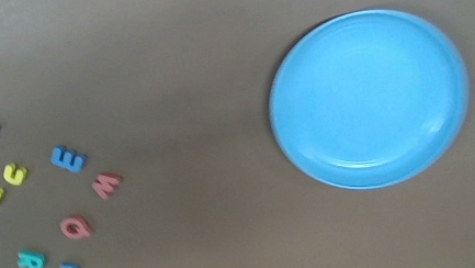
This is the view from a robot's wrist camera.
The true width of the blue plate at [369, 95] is 20 cm.
